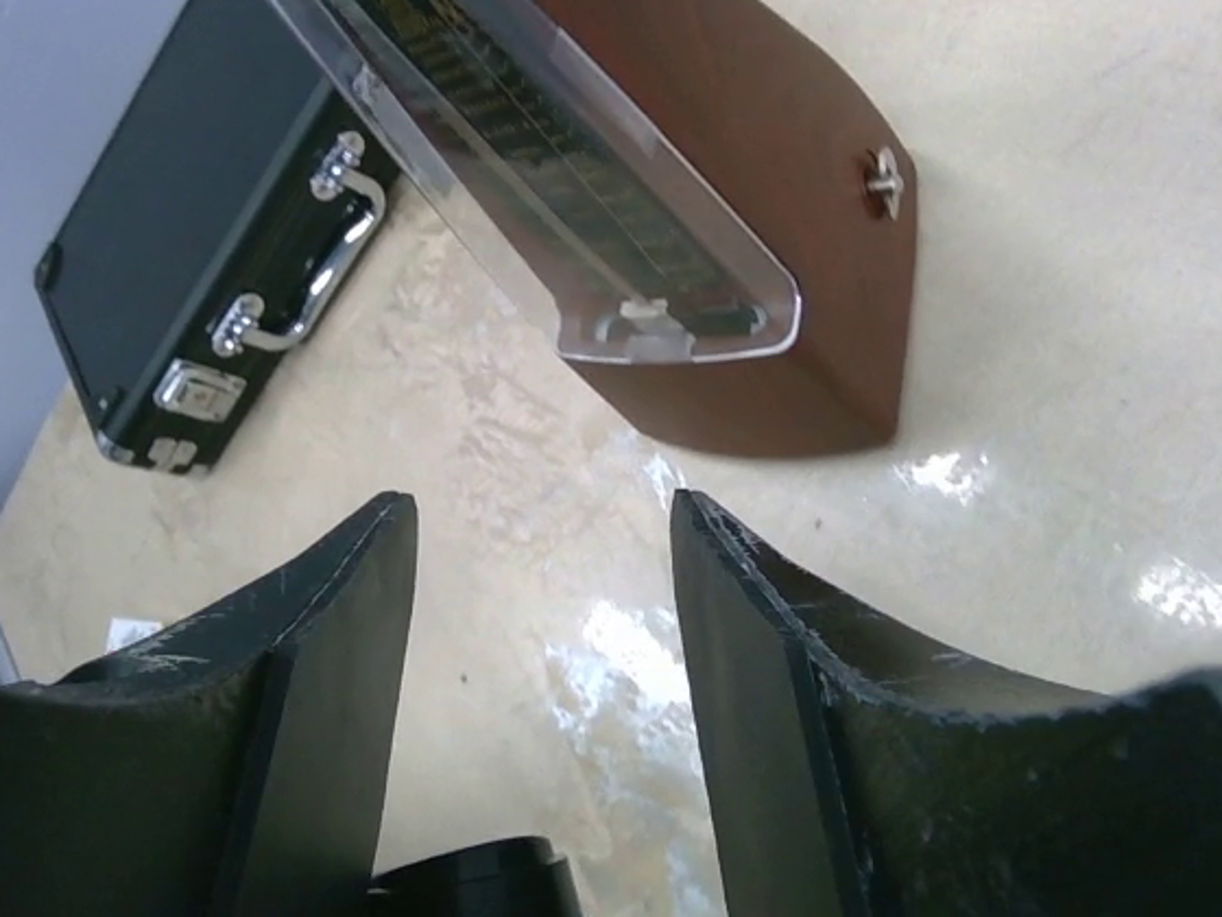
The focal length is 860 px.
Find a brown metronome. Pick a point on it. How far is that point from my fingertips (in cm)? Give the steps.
Where the fingertips would meet: pixel (543, 510), depth ≈ 14.9 cm
Brown metronome: pixel (657, 164), depth ≈ 18.1 cm
Ahead = object depth − fingertip depth = 18.1 − 14.9 = 3.2 cm
Right of the fingertips ≈ 2.4 cm
Down from the fingertips ≈ -6.9 cm
Total distance = √(ahead² + right² + down²) = √(3.2² + 2.4² + (-6.9)²) = 8.0 cm
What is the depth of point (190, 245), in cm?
44.0
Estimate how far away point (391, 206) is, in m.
0.448
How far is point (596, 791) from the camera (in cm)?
29.3
